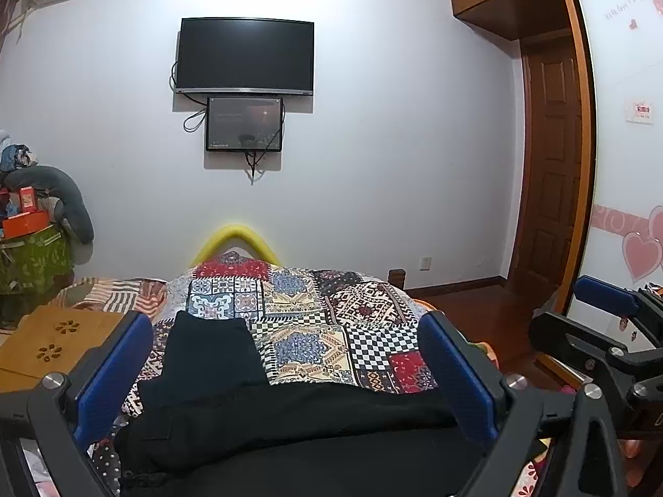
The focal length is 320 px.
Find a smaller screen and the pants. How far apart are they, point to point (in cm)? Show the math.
Smaller screen: at (244, 124), depth ≈ 156.9 cm
Pants: at (284, 449), depth ≈ 33.5 cm
Difference in the image plane ≈ 82.5 cm
Depth difference = 156.9 - 33.5 = 123.4 cm
Total distance = √(difference in the image plane² + depth difference²) = √(82.5² + 123.4²) = 148.4 cm
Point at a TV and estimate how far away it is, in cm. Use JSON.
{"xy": [245, 56], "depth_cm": 149.6}
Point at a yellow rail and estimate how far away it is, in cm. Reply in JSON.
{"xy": [232, 239], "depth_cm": 174.2}
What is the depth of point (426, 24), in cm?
166.8
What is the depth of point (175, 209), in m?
1.675
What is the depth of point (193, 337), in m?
0.702
